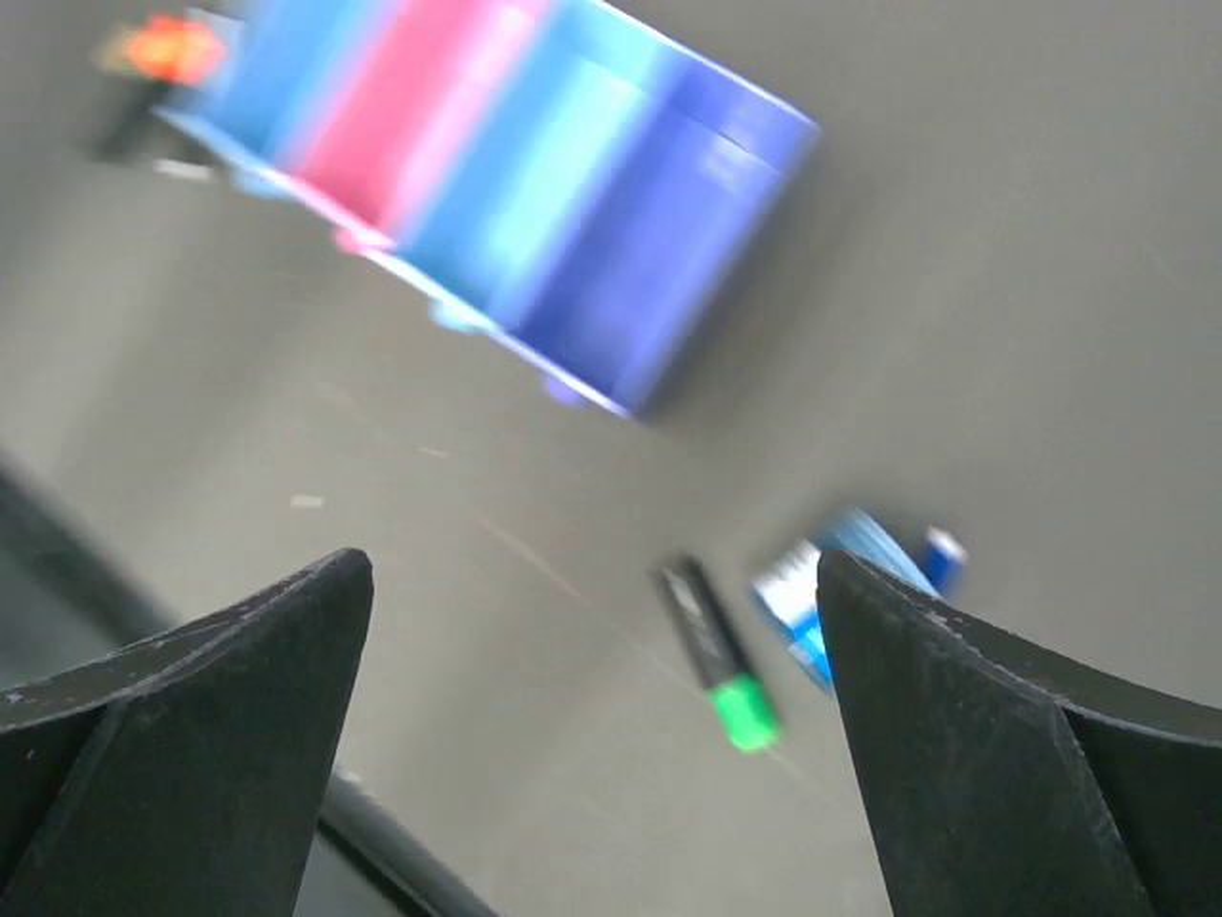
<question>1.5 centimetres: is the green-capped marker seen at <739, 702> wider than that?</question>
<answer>yes</answer>
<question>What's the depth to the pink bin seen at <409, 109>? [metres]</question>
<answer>Around 0.446 metres.</answer>
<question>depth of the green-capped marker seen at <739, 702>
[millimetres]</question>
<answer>Looks like 401 millimetres.</answer>
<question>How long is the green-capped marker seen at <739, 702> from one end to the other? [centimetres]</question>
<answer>It's 11.1 centimetres long.</answer>
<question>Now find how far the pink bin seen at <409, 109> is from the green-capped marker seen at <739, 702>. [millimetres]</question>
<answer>They're about 392 millimetres apart.</answer>
